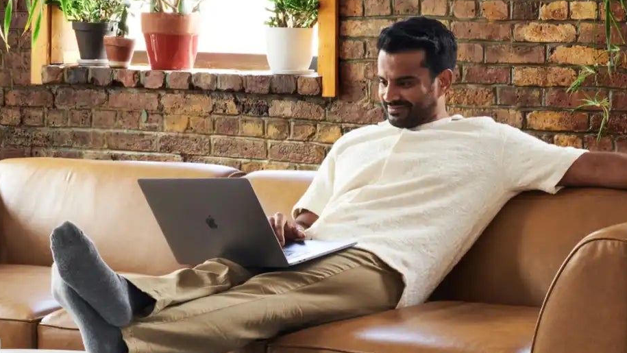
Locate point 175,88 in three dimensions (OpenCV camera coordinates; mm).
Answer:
(-486, -308, 5740)

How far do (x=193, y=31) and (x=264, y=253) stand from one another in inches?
89.6

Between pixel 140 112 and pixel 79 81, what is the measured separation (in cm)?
27

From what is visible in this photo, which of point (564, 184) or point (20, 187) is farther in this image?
point (20, 187)

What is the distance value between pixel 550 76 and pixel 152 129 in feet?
4.94

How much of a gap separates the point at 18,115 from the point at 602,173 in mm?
2774

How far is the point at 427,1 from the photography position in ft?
17.3

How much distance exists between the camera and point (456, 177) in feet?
13.1

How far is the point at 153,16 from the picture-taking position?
5740 millimetres

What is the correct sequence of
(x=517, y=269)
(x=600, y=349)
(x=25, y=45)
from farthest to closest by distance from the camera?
(x=25, y=45) → (x=517, y=269) → (x=600, y=349)

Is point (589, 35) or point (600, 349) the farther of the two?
point (589, 35)

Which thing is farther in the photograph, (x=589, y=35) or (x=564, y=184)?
(x=589, y=35)

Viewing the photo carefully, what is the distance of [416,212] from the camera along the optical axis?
3.95 meters

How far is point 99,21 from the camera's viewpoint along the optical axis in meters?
5.88

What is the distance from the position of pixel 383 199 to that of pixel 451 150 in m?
0.21

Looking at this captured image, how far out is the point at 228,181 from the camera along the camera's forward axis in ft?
11.7

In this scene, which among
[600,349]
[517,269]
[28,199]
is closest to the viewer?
[600,349]

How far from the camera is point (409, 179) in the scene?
159 inches

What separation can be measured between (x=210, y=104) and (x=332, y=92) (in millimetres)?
506

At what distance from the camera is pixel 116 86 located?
5868mm

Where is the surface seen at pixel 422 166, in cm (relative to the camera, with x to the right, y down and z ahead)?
(27, -2, 404)

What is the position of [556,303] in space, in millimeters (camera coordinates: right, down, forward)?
(485, 253, 3264)

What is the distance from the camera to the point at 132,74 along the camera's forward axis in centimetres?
579
